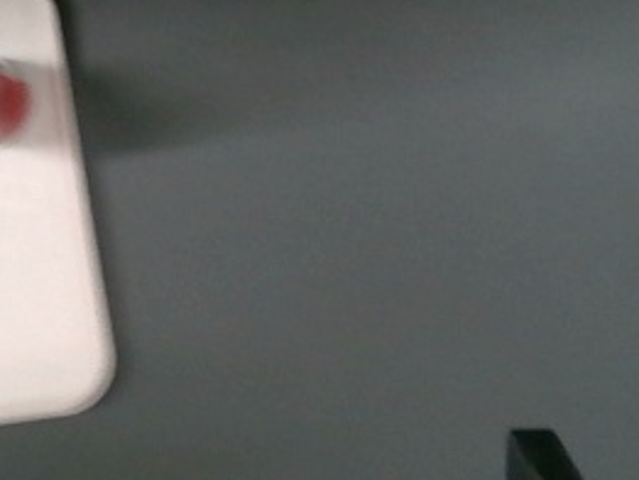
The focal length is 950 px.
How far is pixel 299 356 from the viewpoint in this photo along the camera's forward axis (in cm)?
57.3

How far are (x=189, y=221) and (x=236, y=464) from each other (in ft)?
0.487

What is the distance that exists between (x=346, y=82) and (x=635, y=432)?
267 millimetres

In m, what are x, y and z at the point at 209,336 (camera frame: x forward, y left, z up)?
(0.572, 0.066, -0.057)

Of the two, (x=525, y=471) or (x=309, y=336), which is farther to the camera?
(x=309, y=336)

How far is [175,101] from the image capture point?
21.69 inches

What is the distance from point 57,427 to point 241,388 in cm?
11.4

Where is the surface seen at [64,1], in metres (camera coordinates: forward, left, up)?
(0.542, 0.151, 0.141)

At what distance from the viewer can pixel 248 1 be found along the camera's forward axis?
1.777 ft

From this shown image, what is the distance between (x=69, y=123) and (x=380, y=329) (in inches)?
8.69

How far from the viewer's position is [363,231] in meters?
0.562

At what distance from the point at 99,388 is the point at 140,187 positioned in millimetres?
123

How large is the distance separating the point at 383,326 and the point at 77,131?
0.707ft

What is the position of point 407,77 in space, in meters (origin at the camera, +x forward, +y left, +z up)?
(0.548, -0.051, 0.096)

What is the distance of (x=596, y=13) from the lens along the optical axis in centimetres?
54.1

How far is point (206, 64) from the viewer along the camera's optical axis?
547 millimetres

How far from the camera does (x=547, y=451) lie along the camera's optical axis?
0.132 m

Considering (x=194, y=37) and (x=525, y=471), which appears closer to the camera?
(x=525, y=471)

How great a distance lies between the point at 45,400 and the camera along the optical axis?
0.575 meters

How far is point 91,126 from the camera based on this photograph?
1.816 feet
